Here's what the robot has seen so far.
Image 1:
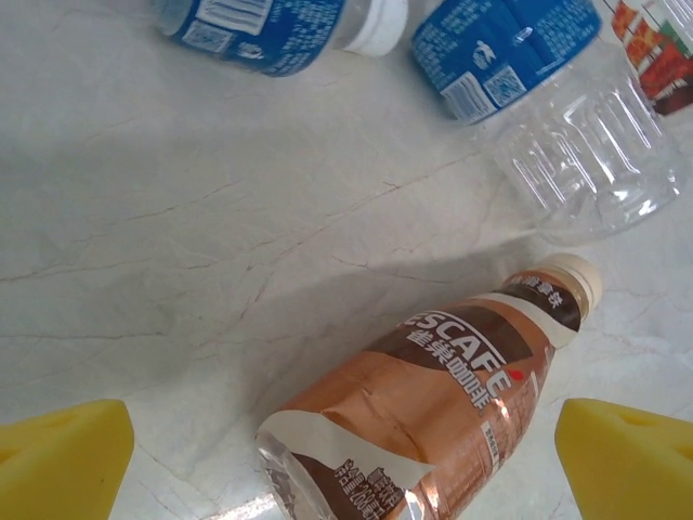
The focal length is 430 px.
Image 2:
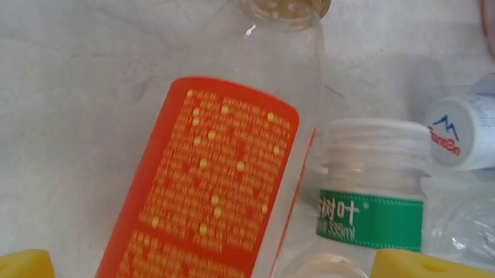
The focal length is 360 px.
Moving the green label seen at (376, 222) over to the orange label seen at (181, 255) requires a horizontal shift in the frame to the left.
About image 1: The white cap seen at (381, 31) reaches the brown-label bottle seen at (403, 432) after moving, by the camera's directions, 1mm to the right, 139mm down and 48mm back.
